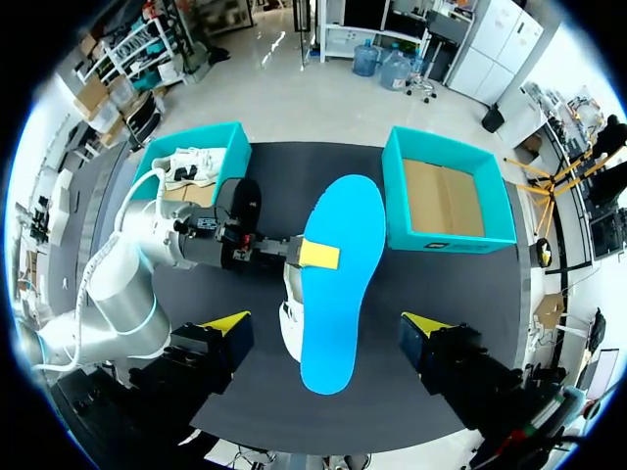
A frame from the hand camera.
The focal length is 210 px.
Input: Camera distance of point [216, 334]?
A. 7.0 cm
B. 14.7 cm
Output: A.
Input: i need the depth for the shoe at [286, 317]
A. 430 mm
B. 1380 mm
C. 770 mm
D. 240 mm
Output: A.
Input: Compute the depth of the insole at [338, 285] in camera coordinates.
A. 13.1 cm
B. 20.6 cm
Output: B.
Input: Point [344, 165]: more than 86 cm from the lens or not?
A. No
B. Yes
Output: A.
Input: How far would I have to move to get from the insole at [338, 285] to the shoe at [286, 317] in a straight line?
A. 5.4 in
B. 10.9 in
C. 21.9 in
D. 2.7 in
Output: B.
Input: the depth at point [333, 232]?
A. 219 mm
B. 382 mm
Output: A.
